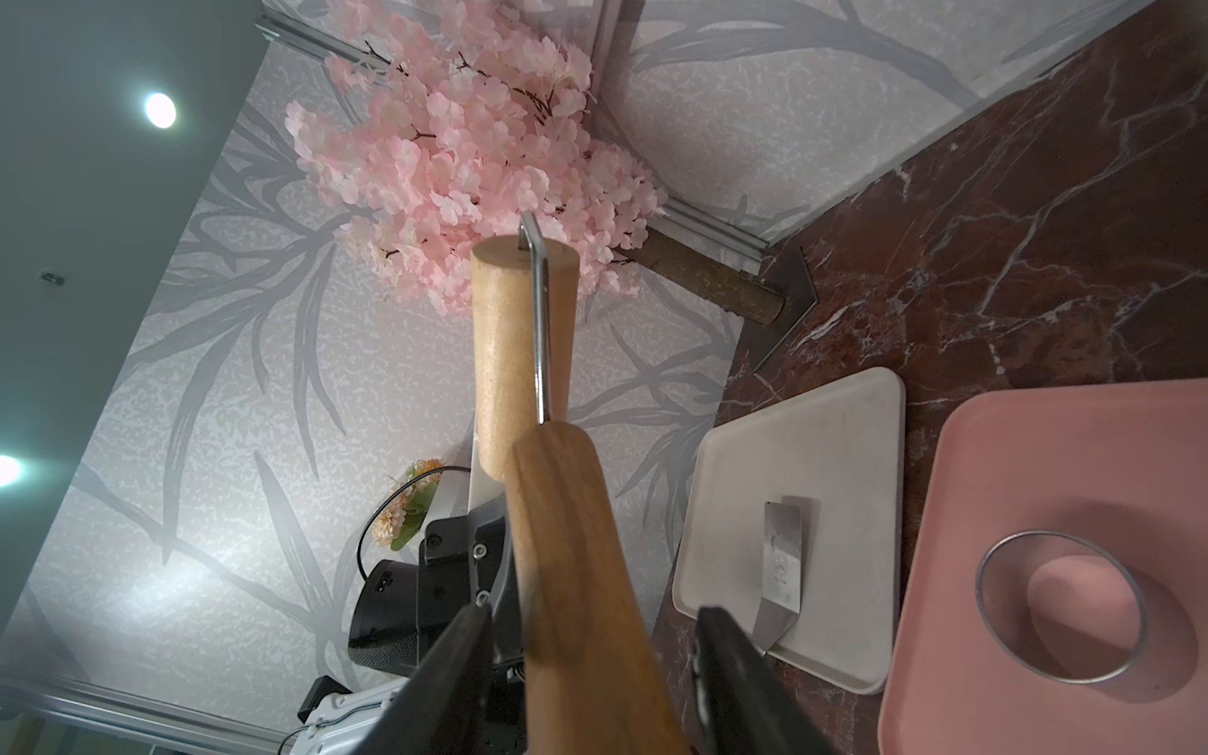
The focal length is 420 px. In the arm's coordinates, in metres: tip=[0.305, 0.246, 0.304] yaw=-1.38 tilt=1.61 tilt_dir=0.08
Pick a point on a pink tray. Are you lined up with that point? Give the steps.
Pink tray: at (1088, 462)
Where the gripper would land if it went straight down: (593, 621)
Gap right in the image ≈ 0.066 m
Gap up in the image ≈ 0.153 m
Image right, in the arm's axes = (cos(yaw), sin(yaw)) = (cos(-1.38), sin(-1.38)) = (0.190, -0.982)
Image up, in the arm's axes = (-sin(yaw), cos(yaw)) = (0.982, 0.190)
Move = gap right × image right + gap up × image up = 0.066 × (0.190, -0.982) + 0.153 × (0.982, 0.190) = (0.163, -0.036) m
Goal = tip + move = (0.305, 0.246) + (0.163, -0.036) = (0.468, 0.210) m
Distance to move = √(0.163² + (-0.036)²) = 0.167 m
Lined up (within 0.02 m)? 0.167 ≥ 0.02, so no
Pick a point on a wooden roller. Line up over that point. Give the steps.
Wooden roller: at (598, 703)
Where the gripper would land if it went straight down: (593, 621)
Gap right in the image ≈ 0.008 m
Gap up in the image ≈ -0.023 m
Image right, in the arm's axes = (cos(yaw), sin(yaw)) = (cos(-1.38), sin(-1.38)) = (0.190, -0.982)
Image up, in the arm's axes = (-sin(yaw), cos(yaw)) = (0.982, 0.190)
Move = gap right × image right + gap up × image up = 0.008 × (0.190, -0.982) + (-0.023) × (0.982, 0.190) = (-0.021, -0.012) m
Goal = tip + move = (0.305, 0.246) + (-0.021, -0.012) = (0.284, 0.234) m
Distance to move = √((-0.021)² + (-0.012)²) = 0.024 m
Lined up to begin with (within 0.02 m)? 0.024 ≥ 0.02, so no
